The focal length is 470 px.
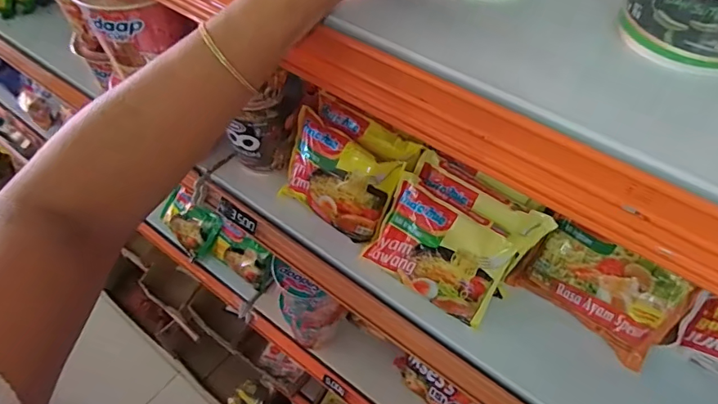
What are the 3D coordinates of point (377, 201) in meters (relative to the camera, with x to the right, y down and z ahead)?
(0.020, 0.000, 0.509)

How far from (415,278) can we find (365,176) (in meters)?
0.117

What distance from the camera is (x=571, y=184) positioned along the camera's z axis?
9.39 inches

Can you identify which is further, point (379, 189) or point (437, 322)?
point (437, 322)

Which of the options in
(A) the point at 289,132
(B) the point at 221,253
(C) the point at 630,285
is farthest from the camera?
(B) the point at 221,253

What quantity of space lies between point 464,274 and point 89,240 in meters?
0.322

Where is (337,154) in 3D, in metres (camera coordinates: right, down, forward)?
(-0.023, -0.050, 0.505)

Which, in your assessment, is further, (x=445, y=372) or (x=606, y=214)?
(x=445, y=372)

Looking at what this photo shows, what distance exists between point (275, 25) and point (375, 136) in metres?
0.267

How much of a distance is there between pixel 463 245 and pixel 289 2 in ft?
0.959

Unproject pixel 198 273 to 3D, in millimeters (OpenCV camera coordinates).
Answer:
(-325, 145, 951)

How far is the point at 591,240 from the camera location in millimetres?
457

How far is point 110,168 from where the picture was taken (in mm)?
264

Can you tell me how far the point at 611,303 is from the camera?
44.3 cm

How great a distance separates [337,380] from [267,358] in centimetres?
41.6

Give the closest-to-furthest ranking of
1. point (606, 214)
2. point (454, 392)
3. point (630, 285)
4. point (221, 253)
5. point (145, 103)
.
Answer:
point (606, 214) < point (145, 103) < point (630, 285) < point (454, 392) < point (221, 253)

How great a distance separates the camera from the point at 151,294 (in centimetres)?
127.5

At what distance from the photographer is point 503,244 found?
45.1 cm

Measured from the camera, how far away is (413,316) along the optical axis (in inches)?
23.22

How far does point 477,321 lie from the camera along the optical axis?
1.568ft

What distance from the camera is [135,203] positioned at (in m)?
0.280

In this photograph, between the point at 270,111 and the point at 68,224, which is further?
the point at 270,111

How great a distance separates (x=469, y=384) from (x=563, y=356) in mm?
118
